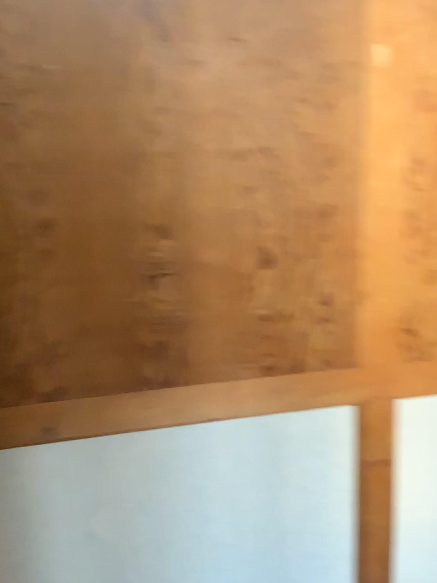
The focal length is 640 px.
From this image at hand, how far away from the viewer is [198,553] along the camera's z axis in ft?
5.81

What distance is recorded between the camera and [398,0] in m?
1.55

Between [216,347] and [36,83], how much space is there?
753mm

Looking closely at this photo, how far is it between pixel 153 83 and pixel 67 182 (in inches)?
11.9

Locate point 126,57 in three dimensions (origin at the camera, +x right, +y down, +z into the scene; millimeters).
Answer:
(-207, -528, 1437)

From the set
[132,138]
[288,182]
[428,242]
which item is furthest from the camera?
[428,242]

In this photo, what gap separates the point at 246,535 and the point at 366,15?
4.61ft

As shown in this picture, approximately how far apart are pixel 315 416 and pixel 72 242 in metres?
0.80

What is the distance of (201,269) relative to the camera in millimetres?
1578

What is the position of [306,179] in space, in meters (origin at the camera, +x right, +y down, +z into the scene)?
(0.22, -0.28, 1.58)

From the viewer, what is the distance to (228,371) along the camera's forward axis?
5.42 feet

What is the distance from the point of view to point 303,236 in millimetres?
1613

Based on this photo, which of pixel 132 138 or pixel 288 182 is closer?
pixel 132 138

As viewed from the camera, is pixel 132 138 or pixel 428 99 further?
pixel 428 99

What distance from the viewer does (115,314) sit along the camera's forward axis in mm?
1556

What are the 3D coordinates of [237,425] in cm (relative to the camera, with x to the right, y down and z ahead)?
(5, 36, 171)

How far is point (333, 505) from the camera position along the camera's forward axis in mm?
1839

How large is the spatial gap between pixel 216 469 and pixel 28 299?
684 mm

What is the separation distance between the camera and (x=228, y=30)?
147 centimetres

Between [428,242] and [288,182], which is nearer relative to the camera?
[288,182]

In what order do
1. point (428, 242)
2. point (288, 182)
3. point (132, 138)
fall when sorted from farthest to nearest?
point (428, 242)
point (288, 182)
point (132, 138)

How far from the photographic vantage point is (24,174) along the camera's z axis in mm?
1442

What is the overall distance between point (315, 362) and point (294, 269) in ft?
0.86
